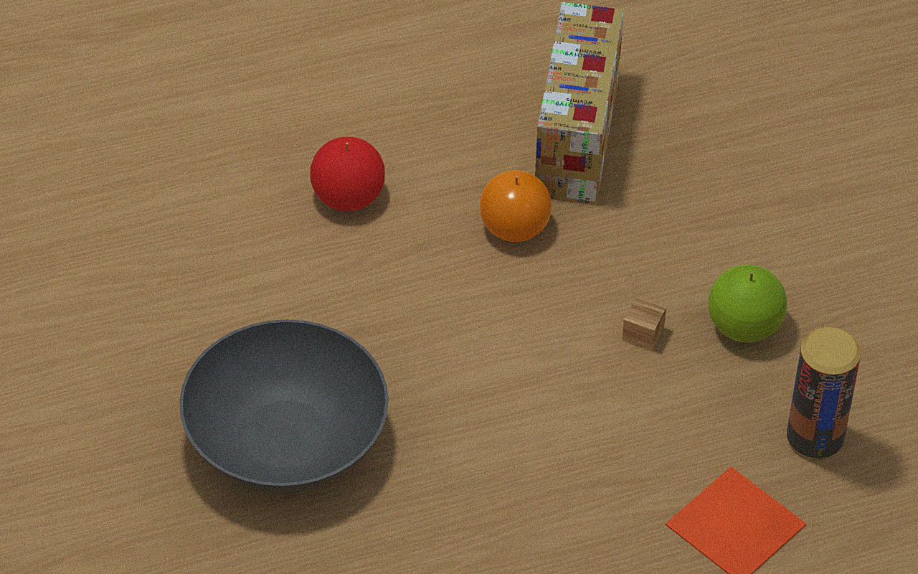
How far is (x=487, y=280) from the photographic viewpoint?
2770 millimetres

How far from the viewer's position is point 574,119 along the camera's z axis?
9.076ft

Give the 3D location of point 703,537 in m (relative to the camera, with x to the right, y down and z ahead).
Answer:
(0.219, 0.224, 2.580)

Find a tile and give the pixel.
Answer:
(735, 524)

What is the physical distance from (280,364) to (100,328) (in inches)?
7.17

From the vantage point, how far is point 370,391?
2.64m

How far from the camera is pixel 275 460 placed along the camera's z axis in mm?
2626

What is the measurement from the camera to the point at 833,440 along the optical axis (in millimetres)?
2617

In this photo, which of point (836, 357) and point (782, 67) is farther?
point (782, 67)

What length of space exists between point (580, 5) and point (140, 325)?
21.42 inches

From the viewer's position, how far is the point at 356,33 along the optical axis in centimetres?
297.9

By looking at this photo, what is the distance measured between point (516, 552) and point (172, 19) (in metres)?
0.75

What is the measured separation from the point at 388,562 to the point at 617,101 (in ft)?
1.99

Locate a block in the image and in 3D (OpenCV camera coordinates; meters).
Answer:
(644, 323), at (0.173, 0.035, 2.699)

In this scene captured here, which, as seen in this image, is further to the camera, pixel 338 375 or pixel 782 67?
pixel 782 67

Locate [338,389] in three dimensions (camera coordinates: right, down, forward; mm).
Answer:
(-112, 95, 2666)

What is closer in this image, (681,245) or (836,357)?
(836,357)

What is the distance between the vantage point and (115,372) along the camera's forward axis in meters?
2.69

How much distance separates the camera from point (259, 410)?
2661 millimetres
